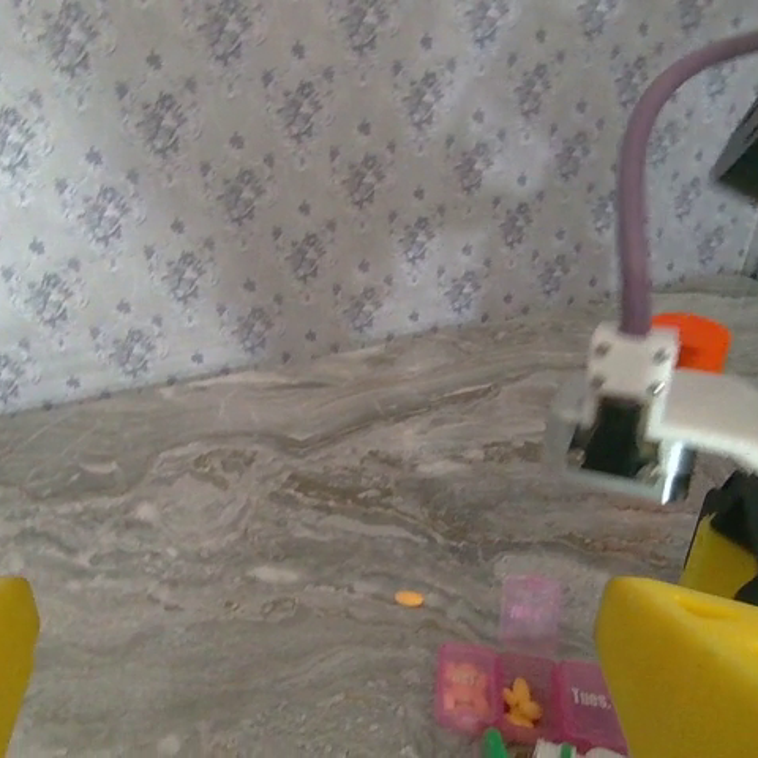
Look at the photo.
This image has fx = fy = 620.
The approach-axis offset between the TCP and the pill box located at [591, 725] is 0.114 meters.
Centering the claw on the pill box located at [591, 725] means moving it 0.126 meters right and 0.187 meters down.
